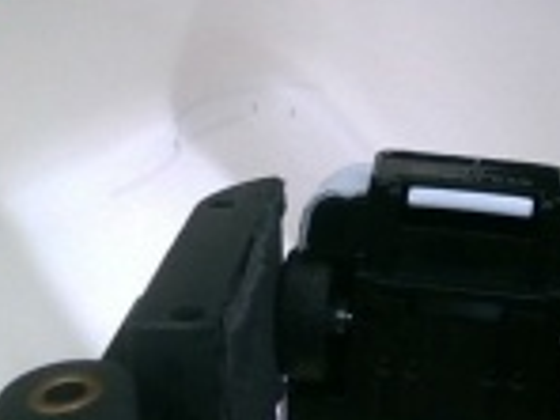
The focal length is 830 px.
Q1. how much deeper in the frame is pixel (x=554, y=365) than pixel (x=104, y=380)
A1. about 2.1 cm

Q2. Kindly provide the distance between pixel (x=418, y=278) and pixel (x=334, y=387).
A2. about 1.6 cm

Q3. camera to pixel (x=164, y=96) distance pls
A3. about 29.8 cm

Q4. How far is pixel (x=164, y=96) to pixel (x=119, y=179)?
A4. about 3.3 cm

